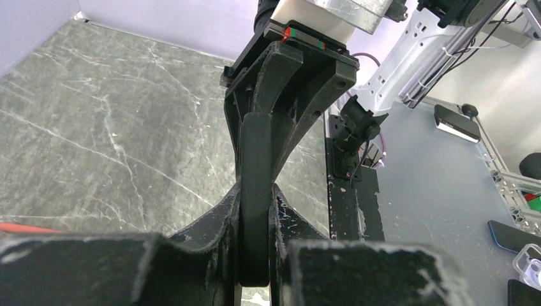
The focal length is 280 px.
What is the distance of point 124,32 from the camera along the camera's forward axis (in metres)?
0.74

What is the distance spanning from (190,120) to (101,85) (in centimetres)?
21.5

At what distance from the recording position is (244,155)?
0.12 metres

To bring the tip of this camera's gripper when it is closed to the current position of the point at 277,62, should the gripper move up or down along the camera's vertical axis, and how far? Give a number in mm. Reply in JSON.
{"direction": "up", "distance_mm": 78}

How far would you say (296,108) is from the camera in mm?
227

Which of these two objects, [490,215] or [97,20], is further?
[97,20]

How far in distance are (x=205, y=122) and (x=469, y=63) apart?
3.146 ft

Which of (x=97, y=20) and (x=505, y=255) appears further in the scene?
(x=97, y=20)

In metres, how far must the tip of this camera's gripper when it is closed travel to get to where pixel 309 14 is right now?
0.12

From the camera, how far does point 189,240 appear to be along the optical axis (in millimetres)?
73

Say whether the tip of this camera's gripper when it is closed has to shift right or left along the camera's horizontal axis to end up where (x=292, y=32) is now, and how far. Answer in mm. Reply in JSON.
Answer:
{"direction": "right", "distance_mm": 21}

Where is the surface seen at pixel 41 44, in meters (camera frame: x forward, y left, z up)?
(0.640, 0.538, 0.260)

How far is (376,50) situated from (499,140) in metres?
0.95

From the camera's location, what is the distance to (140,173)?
0.51 m

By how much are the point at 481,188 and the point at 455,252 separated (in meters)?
0.26

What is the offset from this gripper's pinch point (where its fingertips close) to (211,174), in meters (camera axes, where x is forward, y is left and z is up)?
(0.397, 0.109, -0.021)

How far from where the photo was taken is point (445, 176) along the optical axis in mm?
721

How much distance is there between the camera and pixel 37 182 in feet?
1.49

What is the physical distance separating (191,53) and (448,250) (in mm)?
787

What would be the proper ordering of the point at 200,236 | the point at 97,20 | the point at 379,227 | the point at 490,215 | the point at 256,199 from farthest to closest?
the point at 97,20
the point at 490,215
the point at 379,227
the point at 256,199
the point at 200,236

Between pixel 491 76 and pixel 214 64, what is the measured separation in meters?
1.01

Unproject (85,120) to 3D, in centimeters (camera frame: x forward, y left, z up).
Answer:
(54.8, 36.9, 6.9)

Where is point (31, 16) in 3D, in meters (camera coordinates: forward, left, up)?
(0.608, 0.530, 0.309)

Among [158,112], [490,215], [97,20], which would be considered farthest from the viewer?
[97,20]

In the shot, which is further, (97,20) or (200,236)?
(97,20)

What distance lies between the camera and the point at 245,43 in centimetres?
80.0

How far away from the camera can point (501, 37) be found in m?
0.73
